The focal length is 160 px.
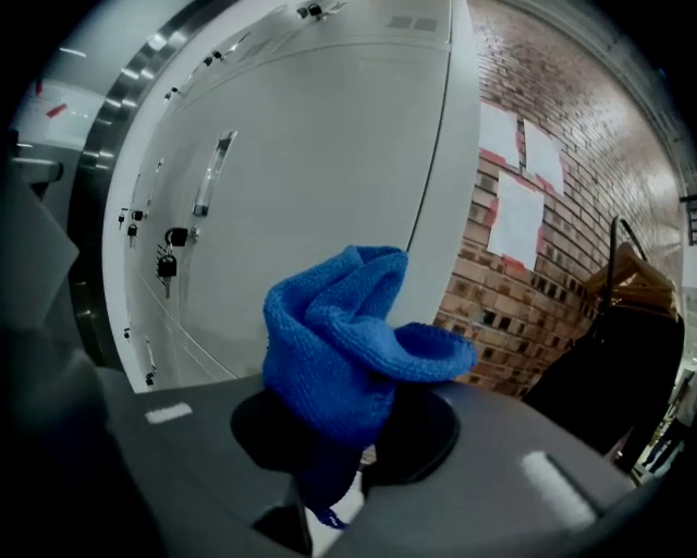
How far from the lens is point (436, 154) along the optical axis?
83mm

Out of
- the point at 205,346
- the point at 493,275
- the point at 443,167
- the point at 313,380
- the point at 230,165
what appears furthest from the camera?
the point at 493,275

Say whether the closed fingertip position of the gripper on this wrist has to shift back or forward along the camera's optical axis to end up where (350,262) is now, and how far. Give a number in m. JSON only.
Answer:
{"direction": "back", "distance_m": 0.034}

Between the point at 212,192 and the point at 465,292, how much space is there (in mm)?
635

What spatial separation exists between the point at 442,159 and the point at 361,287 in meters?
0.098

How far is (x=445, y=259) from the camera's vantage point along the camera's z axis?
0.088 meters

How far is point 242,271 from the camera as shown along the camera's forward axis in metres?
0.127

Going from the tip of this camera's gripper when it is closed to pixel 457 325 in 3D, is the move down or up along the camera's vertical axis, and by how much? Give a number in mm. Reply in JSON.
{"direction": "down", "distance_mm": 104}

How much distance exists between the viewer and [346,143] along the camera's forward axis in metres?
0.098

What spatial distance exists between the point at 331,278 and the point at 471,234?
56.2cm

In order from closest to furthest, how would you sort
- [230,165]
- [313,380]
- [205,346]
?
[313,380]
[230,165]
[205,346]

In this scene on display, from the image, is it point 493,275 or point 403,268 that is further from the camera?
point 493,275

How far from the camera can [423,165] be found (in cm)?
8.6

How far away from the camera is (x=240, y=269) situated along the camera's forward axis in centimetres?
12.8

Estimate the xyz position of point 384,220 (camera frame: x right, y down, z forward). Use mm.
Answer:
(22, -35, 96)

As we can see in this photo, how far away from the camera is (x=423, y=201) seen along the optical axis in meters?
0.088

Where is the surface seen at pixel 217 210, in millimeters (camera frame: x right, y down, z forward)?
(-133, -69, 134)

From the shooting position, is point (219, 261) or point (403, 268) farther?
point (219, 261)

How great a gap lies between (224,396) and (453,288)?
578mm

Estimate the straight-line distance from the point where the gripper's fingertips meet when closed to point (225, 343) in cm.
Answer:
12.6

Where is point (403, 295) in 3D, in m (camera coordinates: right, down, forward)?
(0.033, 0.010, 0.095)

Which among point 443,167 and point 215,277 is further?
point 215,277

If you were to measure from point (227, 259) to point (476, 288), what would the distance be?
2.032 ft

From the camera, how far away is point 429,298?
0.092 metres

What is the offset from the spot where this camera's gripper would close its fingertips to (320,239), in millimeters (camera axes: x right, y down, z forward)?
(-12, -79, 0)

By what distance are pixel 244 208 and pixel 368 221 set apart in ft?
0.358

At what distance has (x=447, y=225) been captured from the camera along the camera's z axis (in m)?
0.086
